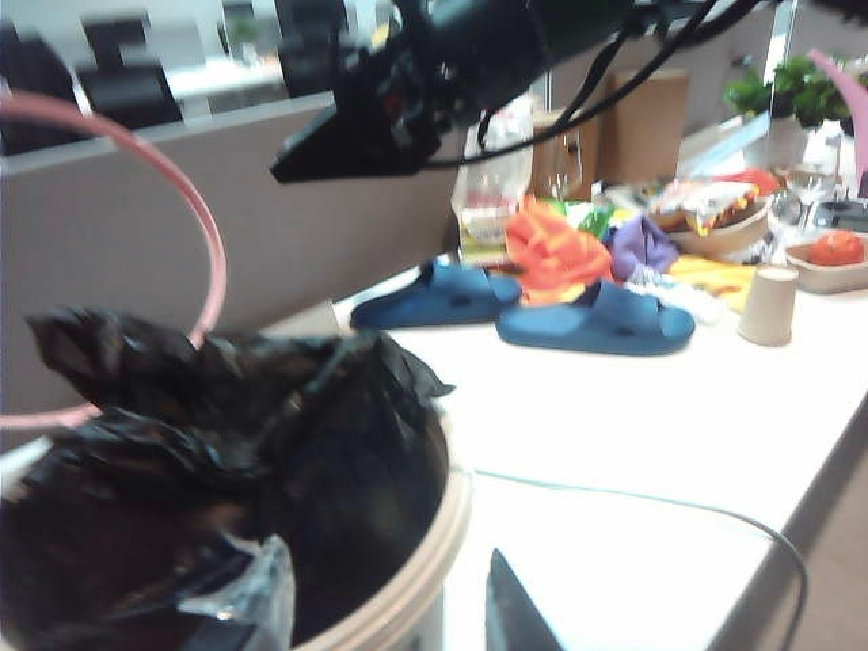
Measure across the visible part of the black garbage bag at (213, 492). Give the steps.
True size ≈ 17.5 cm
Endpoints: (23, 477), (435, 510)
Size in the image = √((435 − 23)² + (510 − 477)²) = 413 px
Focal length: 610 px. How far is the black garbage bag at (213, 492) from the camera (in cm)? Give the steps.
Depth = focal length × true size ÷ size in the image = 610 × 17.5 ÷ 413 = 25.8 cm
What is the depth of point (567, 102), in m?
1.295
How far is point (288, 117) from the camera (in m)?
0.839
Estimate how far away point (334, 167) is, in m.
0.334
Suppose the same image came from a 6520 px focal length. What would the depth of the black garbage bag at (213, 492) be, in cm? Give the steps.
Depth = focal length × true size ÷ size in the image = 6520 × 17.5 ÷ 413 = 276.3 cm
